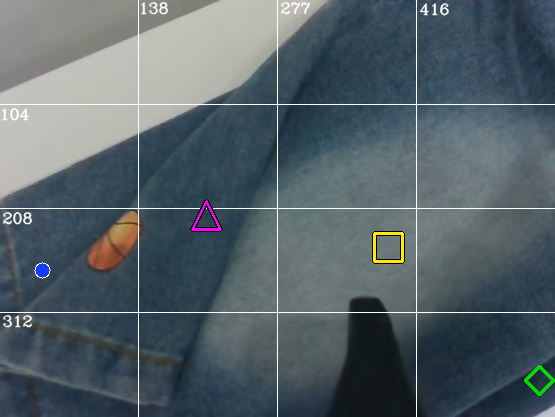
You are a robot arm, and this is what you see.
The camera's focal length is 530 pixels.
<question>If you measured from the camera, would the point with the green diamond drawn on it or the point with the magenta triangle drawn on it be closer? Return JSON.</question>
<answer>{"estimate": "point with the green diamond drawn on it"}</answer>
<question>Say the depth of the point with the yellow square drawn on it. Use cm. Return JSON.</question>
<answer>{"estimate_cm": 19.3}</answer>
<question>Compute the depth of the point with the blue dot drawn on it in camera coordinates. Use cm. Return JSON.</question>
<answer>{"estimate_cm": 20.9}</answer>
